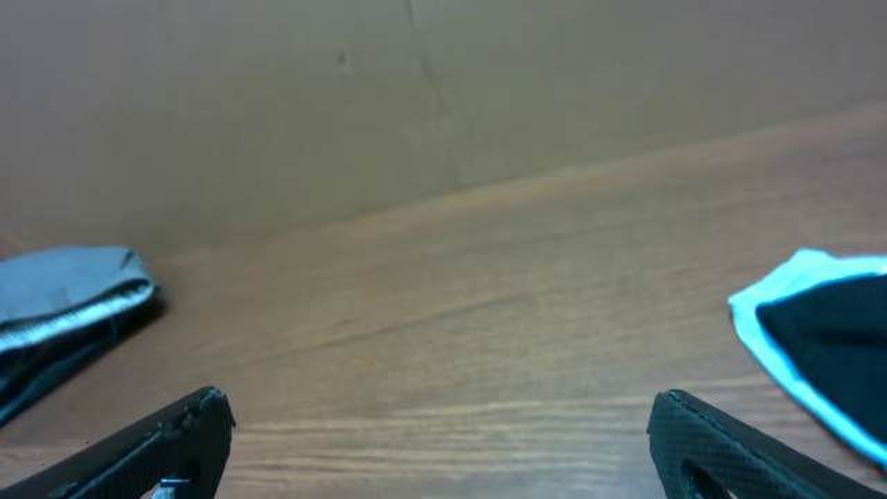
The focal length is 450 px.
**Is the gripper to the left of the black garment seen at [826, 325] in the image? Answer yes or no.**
yes

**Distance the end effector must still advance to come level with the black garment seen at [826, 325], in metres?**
approx. 0.156 m

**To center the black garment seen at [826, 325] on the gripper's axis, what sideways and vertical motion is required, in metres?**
0.234 m to the right, 0.084 m down

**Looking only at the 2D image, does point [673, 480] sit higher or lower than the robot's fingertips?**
lower

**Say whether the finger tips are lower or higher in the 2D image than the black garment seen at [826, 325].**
lower

